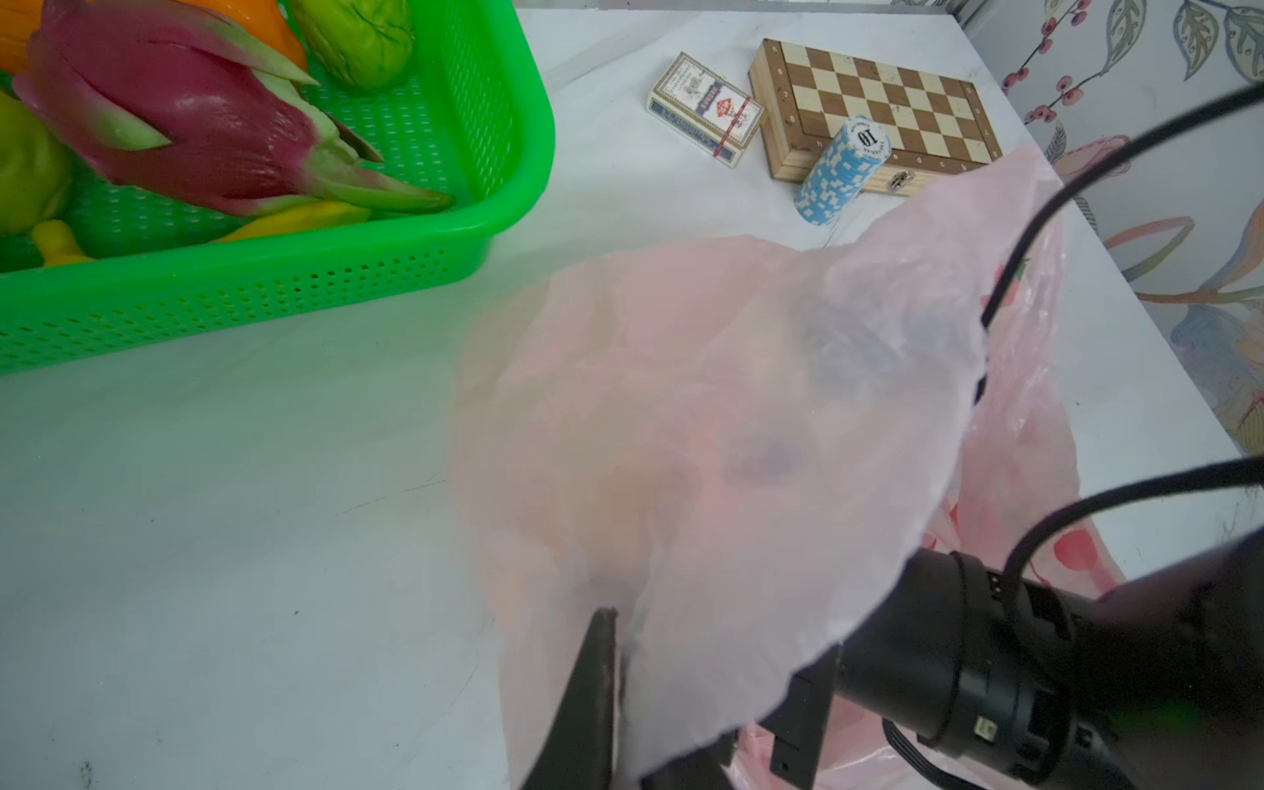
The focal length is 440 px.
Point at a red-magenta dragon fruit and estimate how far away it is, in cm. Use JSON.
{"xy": [191, 116], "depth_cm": 19.7}
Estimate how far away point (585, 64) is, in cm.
37.4
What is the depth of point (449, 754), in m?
0.21
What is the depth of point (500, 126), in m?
0.25
